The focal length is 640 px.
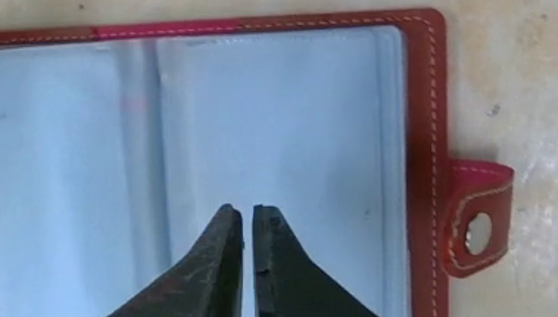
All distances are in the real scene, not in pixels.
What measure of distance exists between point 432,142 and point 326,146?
1.12 inches

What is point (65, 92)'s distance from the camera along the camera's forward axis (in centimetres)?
18.8

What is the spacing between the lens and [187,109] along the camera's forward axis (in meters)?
0.18

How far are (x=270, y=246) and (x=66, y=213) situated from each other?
0.341ft

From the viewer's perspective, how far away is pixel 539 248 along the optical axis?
178mm

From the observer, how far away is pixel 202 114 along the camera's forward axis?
0.18m

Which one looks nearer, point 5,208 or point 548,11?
point 548,11

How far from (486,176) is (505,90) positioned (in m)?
0.02

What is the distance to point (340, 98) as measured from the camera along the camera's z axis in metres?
0.17

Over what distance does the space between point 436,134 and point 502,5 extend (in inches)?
1.51

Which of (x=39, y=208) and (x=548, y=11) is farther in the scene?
(x=39, y=208)

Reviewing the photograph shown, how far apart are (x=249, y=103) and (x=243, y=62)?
0.01 metres

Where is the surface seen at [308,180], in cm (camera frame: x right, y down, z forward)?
(0.8, 0.6, 17.8)

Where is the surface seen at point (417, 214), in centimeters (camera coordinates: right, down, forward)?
(3.8, 1.5, 17.5)

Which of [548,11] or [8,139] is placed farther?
[8,139]

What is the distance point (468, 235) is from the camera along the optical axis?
0.16m

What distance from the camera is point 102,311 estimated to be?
0.20 metres

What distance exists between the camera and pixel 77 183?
0.632 ft

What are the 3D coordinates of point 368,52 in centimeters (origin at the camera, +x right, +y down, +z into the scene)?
(2.4, -2.8, 16.8)

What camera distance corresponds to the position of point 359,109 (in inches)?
6.76

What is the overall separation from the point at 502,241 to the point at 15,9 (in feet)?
0.52
